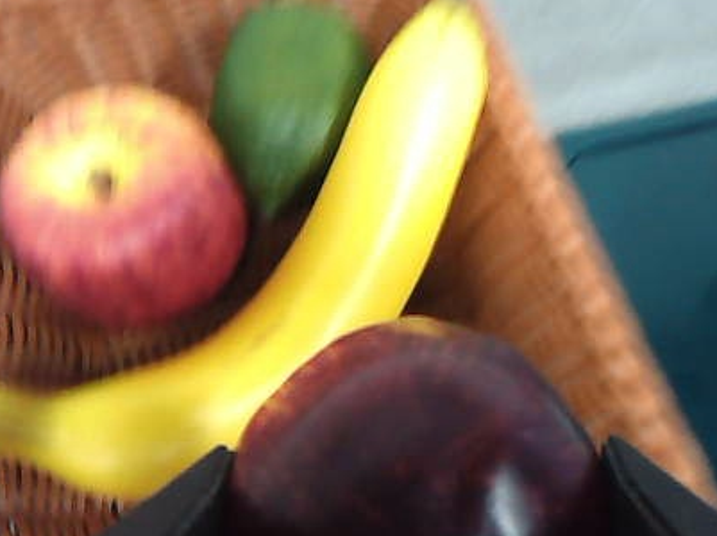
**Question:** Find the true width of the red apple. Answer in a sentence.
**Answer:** A gripper closing on the red apple needs an opening of about 6.8 cm.

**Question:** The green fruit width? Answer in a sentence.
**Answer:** The physical width of the green fruit comes out to 4.8 cm.

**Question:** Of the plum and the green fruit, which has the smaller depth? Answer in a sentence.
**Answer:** In this photo, of the plum and the green fruit, the one closer to the camera is the plum.

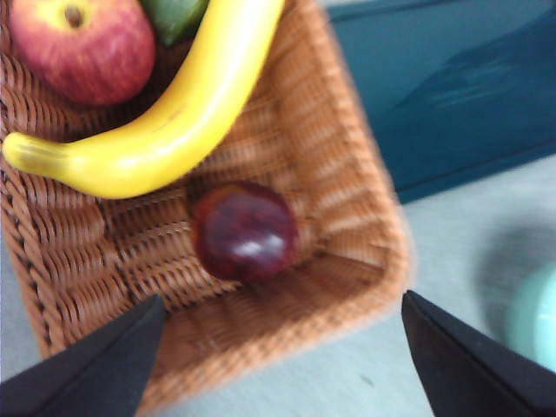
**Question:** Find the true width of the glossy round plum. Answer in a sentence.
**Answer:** A gripper closing on the glossy round plum needs an opening of about 5.7 cm.

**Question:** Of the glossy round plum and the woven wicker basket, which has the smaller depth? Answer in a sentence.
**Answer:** In this photo, of the glossy round plum and the woven wicker basket, the one closer to the camera is the glossy round plum.

